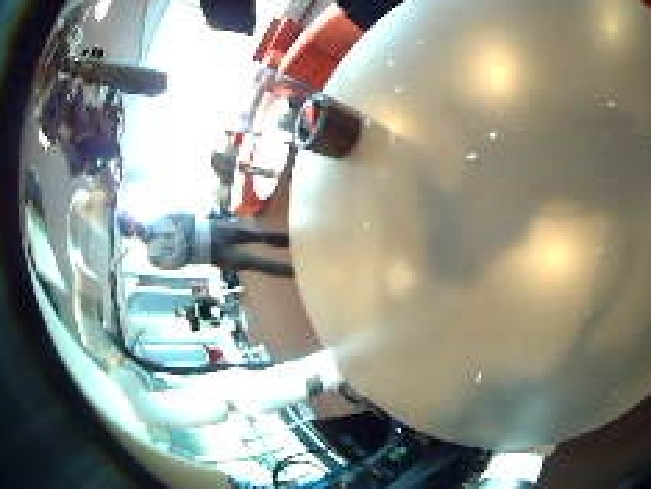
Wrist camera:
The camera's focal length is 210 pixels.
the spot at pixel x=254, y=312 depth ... 4.00 m
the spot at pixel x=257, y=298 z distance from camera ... 3.75 m
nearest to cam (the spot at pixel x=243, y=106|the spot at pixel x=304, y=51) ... the spot at pixel x=243, y=106
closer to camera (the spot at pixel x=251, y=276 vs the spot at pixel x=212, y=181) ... the spot at pixel x=251, y=276
